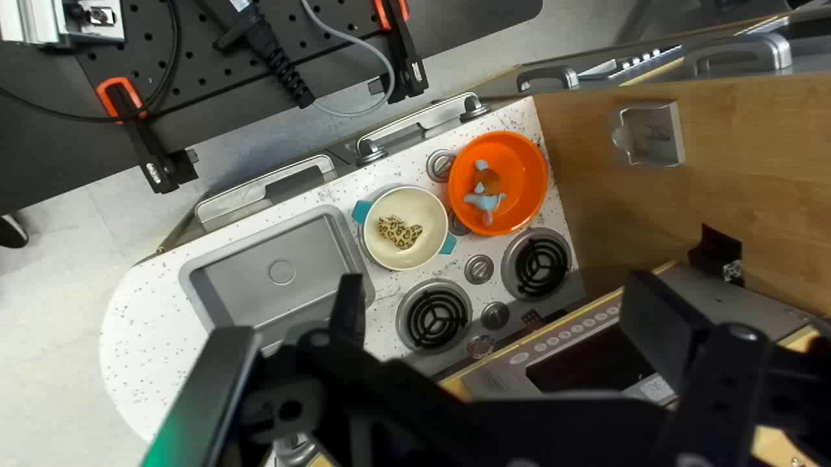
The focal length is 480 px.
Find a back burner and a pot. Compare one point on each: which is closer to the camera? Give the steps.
Back burner: at (434, 316), depth ≈ 82.2 cm
Pot: at (415, 204), depth ≈ 73.1 cm
Compare the depths: 73.1 < 82.2
Answer: pot
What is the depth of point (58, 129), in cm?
44.3
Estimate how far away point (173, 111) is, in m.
0.467
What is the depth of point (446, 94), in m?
1.311
